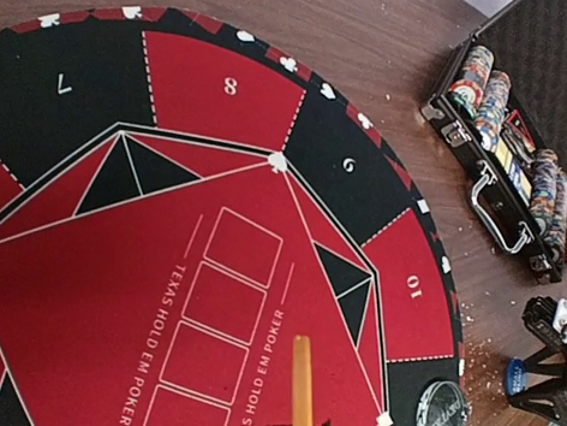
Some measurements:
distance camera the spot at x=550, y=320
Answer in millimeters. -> About 297 millimeters.
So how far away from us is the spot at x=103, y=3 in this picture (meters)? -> About 0.242 meters.
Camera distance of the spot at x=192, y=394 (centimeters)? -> About 20.0 centimeters.
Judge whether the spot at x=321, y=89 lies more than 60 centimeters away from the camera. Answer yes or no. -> No.
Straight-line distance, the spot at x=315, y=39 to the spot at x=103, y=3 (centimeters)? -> About 18.8 centimeters.
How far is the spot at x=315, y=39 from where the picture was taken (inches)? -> About 13.7 inches.
